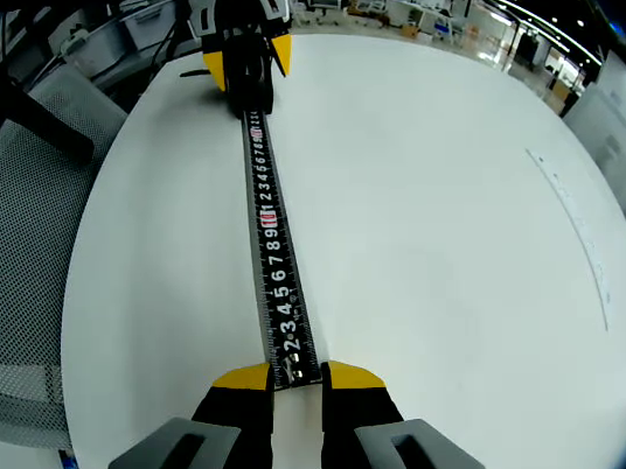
The z-distance from the camera to the spot at pixel (171,411) is 102 millimetres.
Relative to the camera, the spot at pixel (459,404) sits at a depth of 110 millimetres.
The spot at pixel (449,323) appears at a camera distance of 138 millimetres.
The distance from the camera to the spot at pixel (88,275) is 141 millimetres.
Of the spot at pixel (125,393) and the spot at pixel (291,128), the one in front from the camera's view is the spot at pixel (125,393).
The Euclidean distance from the spot at pixel (459,404) to the spot at pixel (195,195) measures 247 millimetres.
